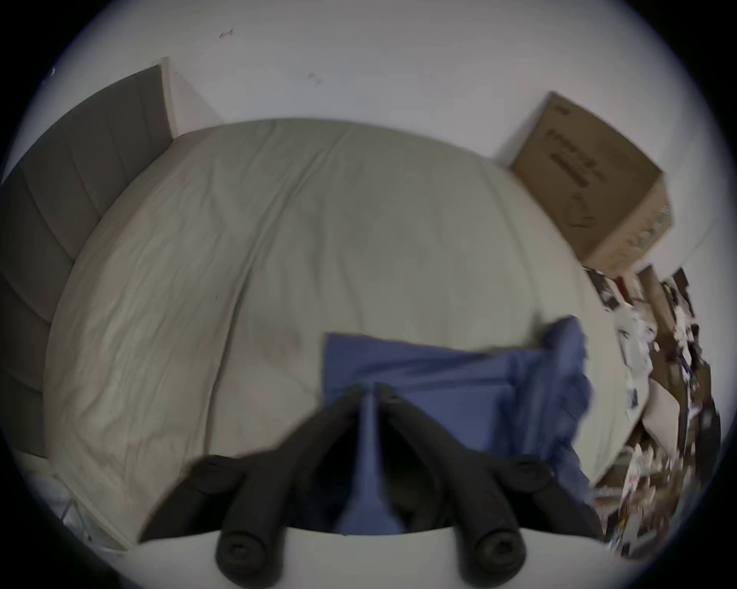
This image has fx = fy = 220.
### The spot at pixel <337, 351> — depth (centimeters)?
22.3 cm.

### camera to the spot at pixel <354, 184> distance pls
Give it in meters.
0.374 m.

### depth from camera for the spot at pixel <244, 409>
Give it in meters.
0.176 m.

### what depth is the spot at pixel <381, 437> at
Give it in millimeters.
82 mm.

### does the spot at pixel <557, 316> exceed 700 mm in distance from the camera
No.

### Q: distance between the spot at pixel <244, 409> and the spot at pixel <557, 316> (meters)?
0.506 m.

